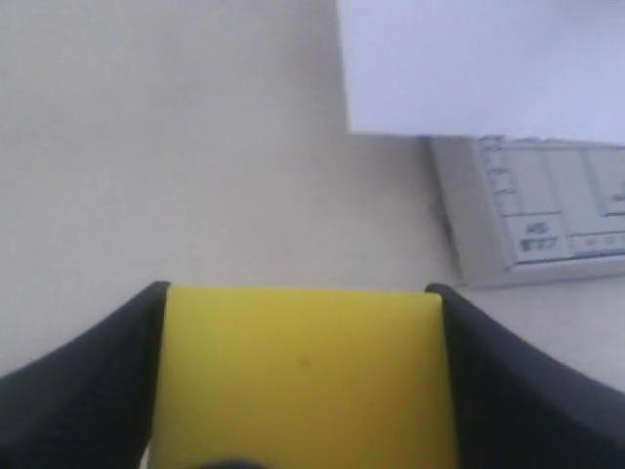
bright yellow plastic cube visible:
Y
